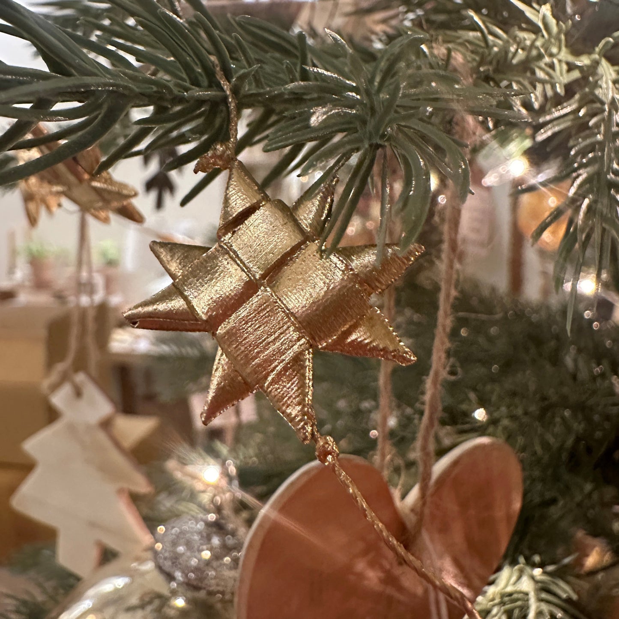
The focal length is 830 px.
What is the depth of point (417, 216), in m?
0.180
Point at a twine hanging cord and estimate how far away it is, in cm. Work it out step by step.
Pixel: (79, 318)
Edge pixels: (76, 393), (86, 213)
Size in the image = sqrt((86 - 76)**2 + (393 - 213)**2) = 180 px
Physical size ~ 7.1 cm
Depth = focal length * physical size / size in the image = 830 * 7.1 / 180 = 32.7 cm
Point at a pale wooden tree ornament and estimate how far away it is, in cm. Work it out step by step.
Pixel: (83, 480)
Edge pixels: (74, 376), (94, 567)
Size in the image = sqrt((94 - 74)**2 + (567 - 376)**2) = 192 px
Physical size ~ 7.3 cm
Depth = focal length * physical size / size in the image = 830 * 7.3 / 192 = 31.6 cm
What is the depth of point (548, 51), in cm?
21.8
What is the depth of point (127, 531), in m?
0.303
